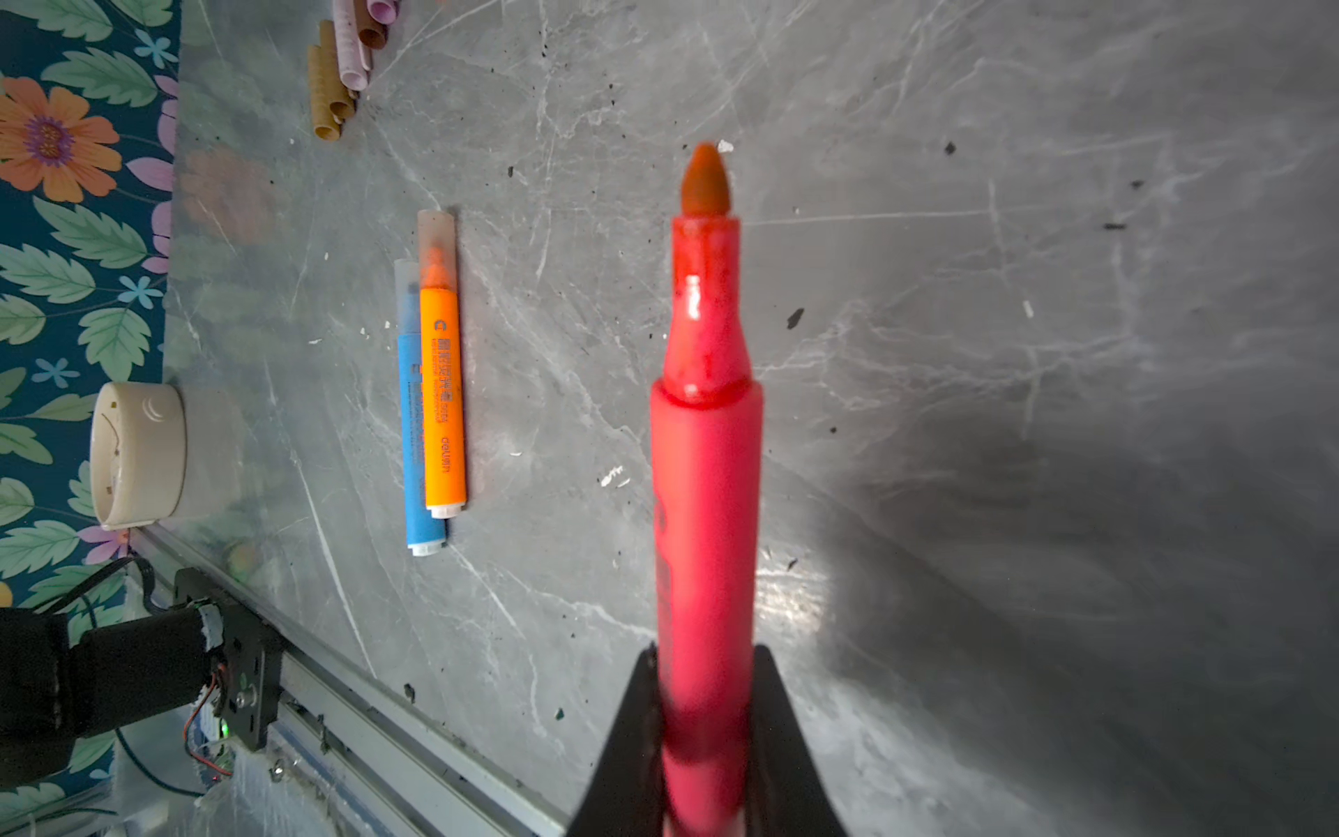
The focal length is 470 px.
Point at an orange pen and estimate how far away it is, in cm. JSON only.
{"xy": [439, 283], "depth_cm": 21.9}
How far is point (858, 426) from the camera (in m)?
0.130
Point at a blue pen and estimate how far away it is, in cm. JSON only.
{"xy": [425, 533], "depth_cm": 21.6}
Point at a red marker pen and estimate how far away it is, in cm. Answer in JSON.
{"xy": [708, 393], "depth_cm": 5.7}
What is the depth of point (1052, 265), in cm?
10.9
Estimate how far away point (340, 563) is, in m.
0.279
